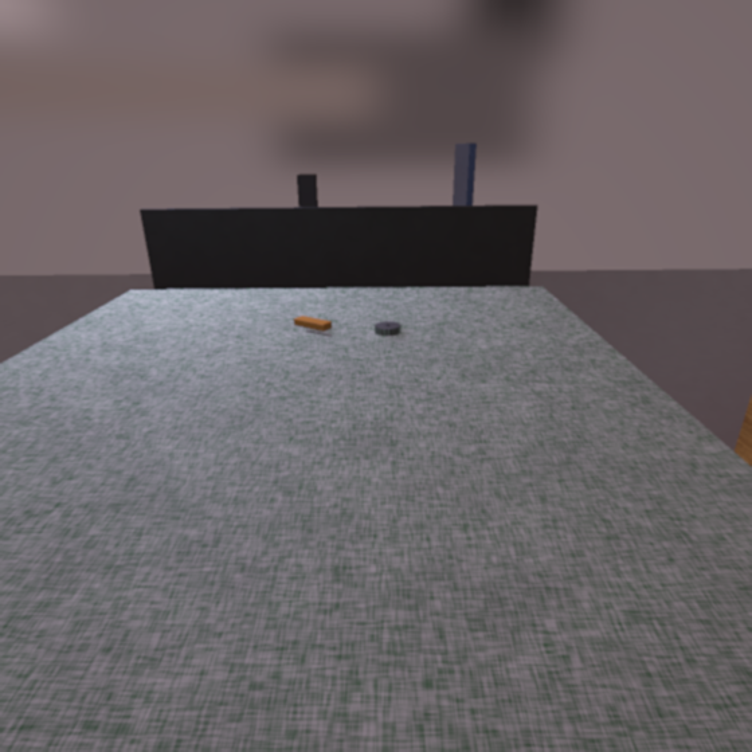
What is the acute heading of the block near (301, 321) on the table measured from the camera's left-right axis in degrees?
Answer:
About 33°.
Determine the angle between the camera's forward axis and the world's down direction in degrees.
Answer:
About 66°.
